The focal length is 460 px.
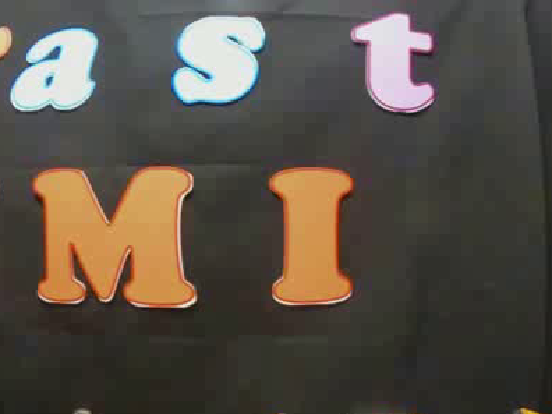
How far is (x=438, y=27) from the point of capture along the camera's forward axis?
3.129 feet

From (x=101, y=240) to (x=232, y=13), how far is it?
2.027 ft

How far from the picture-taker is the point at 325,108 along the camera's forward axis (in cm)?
92.2

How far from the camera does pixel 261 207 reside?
90.0 centimetres

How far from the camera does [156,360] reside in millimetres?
872

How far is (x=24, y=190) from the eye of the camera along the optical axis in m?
0.889

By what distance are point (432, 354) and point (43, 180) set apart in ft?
3.112

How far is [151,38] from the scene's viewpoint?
92.7 cm

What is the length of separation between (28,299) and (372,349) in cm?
77.3

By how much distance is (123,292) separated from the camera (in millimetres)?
881

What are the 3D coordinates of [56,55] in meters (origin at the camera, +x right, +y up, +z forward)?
(-0.547, 0.395, 0.919)

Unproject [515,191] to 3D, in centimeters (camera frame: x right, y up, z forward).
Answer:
(53.2, 4.3, 90.4)

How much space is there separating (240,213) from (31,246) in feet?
1.589

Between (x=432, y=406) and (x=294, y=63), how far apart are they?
0.912 metres

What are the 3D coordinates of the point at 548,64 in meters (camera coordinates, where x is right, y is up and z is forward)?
(0.645, 0.414, 0.905)

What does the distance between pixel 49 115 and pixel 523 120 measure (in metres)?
1.096

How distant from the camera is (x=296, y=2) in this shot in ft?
3.101

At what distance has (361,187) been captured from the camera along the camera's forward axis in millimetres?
909
